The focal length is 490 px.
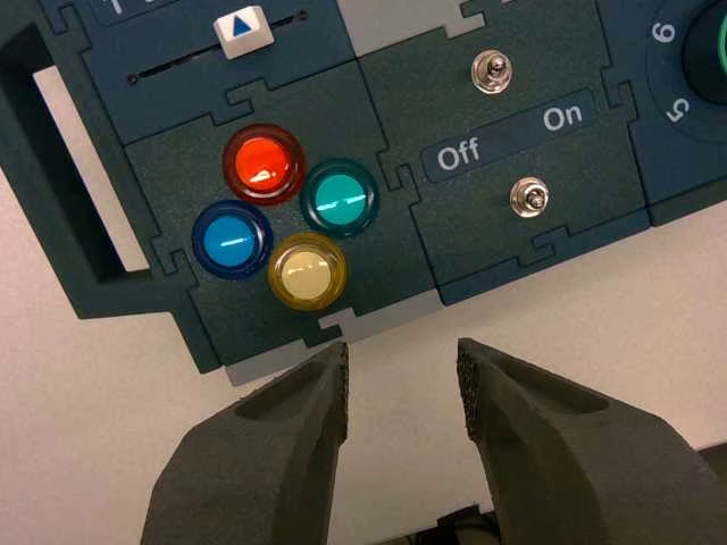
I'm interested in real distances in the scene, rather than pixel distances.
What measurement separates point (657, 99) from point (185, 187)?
0.651ft

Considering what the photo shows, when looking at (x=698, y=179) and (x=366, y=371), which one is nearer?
(x=698, y=179)

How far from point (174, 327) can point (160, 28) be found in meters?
0.170

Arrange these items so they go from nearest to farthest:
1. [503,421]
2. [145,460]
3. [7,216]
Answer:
[503,421]
[7,216]
[145,460]

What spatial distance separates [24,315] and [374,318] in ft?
0.718

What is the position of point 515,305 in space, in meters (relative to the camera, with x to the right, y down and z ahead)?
(0.095, 0.021, 0.306)

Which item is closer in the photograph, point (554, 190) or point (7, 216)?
point (554, 190)

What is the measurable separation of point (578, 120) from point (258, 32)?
0.132 meters

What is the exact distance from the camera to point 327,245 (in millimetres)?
203

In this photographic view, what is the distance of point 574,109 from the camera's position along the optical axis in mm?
202

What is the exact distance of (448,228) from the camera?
0.683ft

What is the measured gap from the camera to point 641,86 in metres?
0.202

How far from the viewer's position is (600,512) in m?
0.068

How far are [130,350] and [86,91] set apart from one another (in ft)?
0.530

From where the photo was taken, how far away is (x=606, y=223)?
0.212 meters

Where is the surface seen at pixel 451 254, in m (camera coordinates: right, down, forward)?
(0.038, -0.007, 0.210)

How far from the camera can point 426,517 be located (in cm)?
33.0

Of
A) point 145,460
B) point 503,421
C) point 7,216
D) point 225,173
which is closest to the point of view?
point 503,421

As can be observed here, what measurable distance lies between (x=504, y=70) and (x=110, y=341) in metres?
0.261

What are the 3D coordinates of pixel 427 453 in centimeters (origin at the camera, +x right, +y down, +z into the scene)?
(4.2, 11.9, 32.1)

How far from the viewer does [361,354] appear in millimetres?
306

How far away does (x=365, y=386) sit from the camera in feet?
1.017

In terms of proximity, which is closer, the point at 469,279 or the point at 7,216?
the point at 469,279
